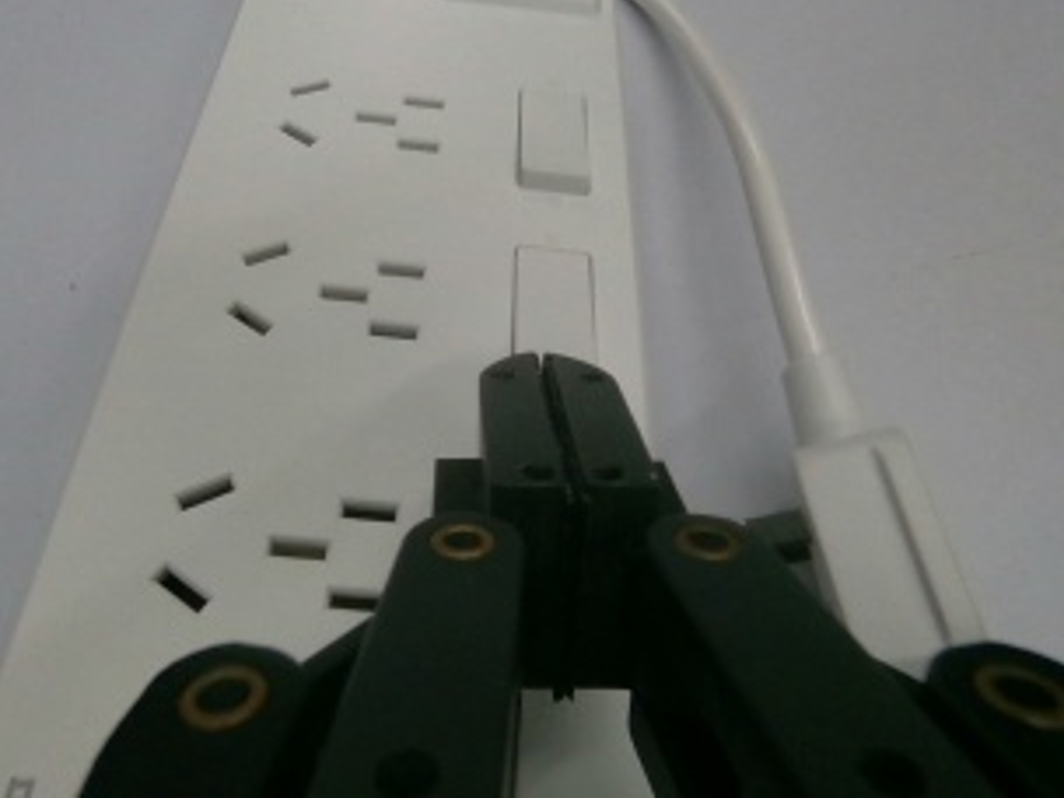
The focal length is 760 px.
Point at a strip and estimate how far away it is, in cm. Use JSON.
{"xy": [320, 292], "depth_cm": 12.6}
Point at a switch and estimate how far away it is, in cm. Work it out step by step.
Pixel: (554, 299)
Edges: (517, 301), (594, 304)
Span in the image = √((594 − 517)² + (304 − 301)²) = 77 px
Physical span ≈ 1.3 cm
Depth = focal length × physical span / span in the image = 760 × 1.3 / 77 = 12.8 cm
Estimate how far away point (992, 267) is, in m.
0.177
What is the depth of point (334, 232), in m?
0.132
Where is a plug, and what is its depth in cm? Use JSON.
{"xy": [880, 523], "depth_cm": 10.3}
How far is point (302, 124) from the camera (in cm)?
14.5
